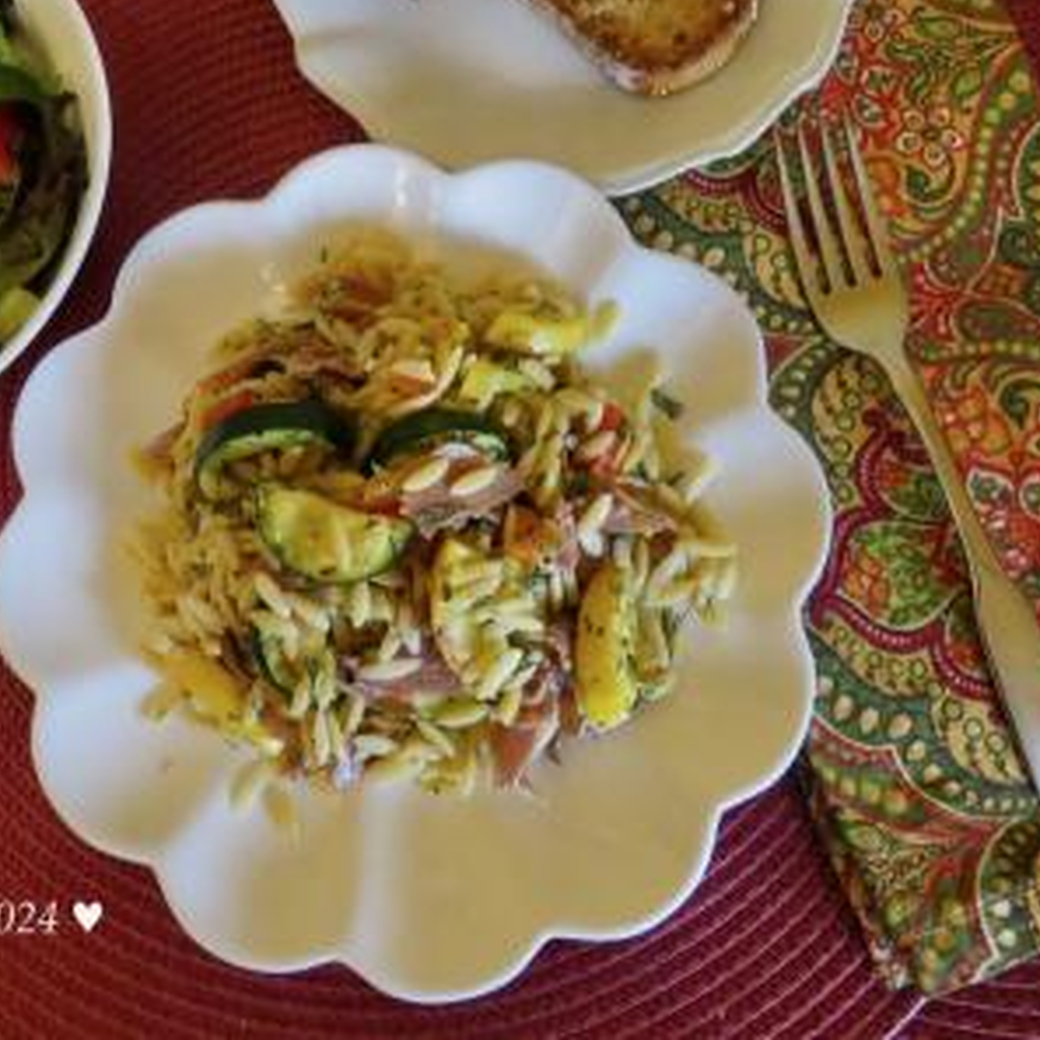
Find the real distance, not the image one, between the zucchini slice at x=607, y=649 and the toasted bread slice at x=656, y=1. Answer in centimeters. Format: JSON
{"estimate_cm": 19.5}
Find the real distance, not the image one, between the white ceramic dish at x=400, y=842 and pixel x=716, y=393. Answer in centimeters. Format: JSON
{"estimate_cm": 14.3}
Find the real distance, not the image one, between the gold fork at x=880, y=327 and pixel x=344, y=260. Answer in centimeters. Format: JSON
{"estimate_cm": 14.7}
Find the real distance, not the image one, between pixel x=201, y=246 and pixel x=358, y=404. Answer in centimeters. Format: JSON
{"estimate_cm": 6.3}
